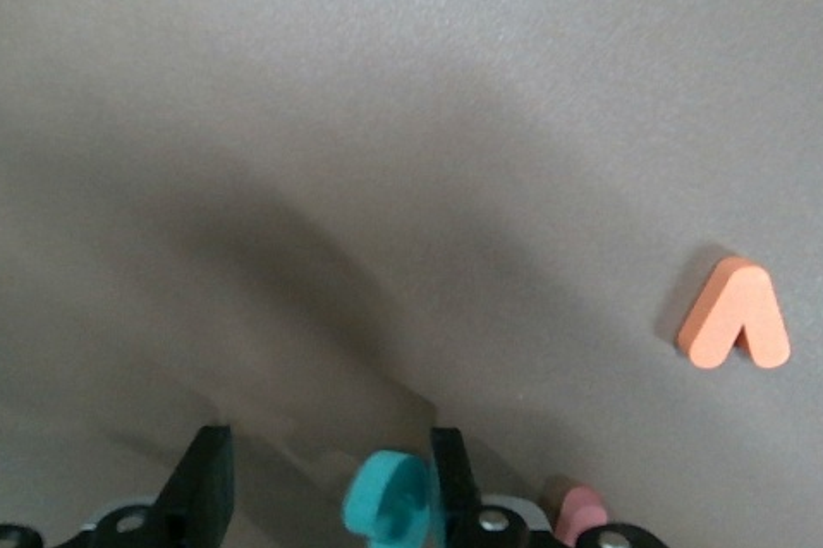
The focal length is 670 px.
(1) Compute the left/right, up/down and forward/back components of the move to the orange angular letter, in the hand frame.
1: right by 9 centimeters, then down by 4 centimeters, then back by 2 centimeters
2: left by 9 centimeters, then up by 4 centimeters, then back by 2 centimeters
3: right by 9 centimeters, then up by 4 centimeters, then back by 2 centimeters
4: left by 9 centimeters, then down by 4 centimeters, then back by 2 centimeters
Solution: 3
